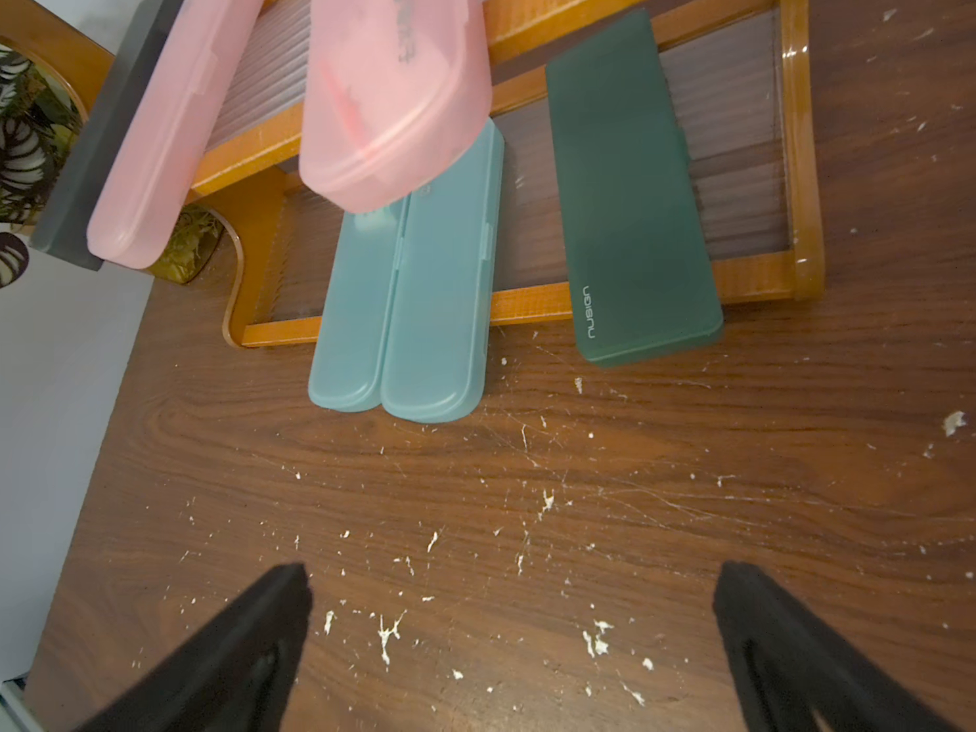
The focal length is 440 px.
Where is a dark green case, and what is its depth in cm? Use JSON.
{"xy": [638, 262], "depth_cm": 22.3}
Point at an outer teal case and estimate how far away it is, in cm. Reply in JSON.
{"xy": [441, 312], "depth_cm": 29.3}
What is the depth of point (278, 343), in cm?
42.1
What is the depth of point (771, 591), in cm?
7.9
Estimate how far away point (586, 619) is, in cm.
23.4
